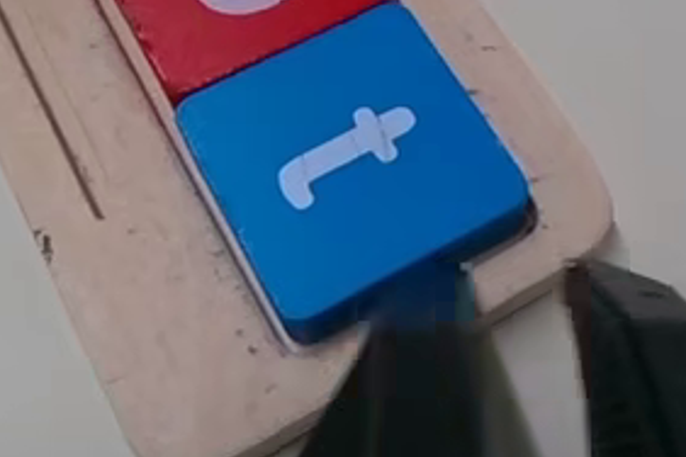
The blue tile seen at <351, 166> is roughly 0.032 m across.
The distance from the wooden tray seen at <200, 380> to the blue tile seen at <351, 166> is 0.029 m.
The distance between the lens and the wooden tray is 0.104 m.
